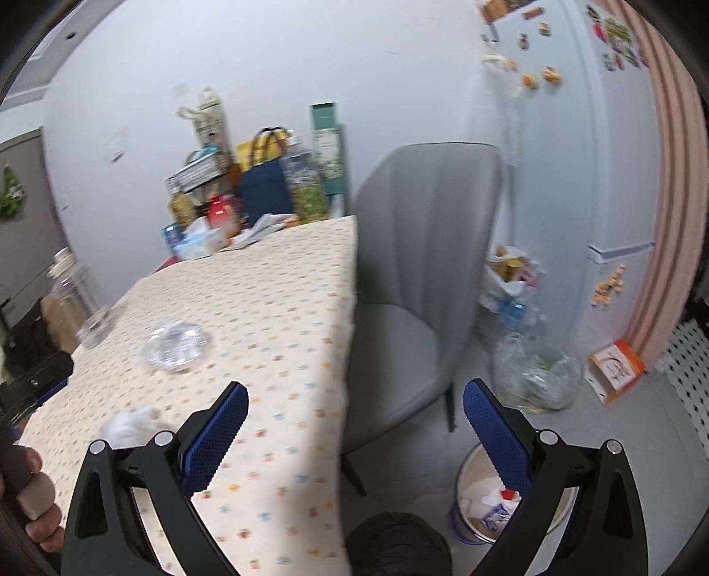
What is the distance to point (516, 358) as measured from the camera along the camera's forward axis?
0.807m

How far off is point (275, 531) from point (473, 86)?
1.303m

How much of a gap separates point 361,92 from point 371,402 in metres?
1.033

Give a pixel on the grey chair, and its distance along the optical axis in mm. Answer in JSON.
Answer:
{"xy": [412, 275], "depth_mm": 724}

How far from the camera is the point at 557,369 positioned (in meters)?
0.687

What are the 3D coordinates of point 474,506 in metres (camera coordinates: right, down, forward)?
(0.300, 0.507, 0.490)

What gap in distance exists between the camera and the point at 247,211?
0.726m

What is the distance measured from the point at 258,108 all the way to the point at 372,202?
646mm

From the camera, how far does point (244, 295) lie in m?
0.406

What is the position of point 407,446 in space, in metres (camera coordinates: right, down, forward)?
(0.187, 0.504, 0.858)

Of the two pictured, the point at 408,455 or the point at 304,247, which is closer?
the point at 304,247

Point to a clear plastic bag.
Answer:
[536, 372]

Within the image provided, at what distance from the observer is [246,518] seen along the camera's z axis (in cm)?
13.4

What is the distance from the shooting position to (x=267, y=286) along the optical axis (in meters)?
0.414

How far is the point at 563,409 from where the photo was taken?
29.92 inches

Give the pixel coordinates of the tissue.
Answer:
(131,426)

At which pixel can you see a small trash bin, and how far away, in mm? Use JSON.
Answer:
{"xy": [496, 501], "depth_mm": 476}

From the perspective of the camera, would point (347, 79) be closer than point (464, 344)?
No

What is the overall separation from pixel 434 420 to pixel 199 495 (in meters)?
0.922

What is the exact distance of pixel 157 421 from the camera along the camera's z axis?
0.704 feet

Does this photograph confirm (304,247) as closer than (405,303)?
Yes
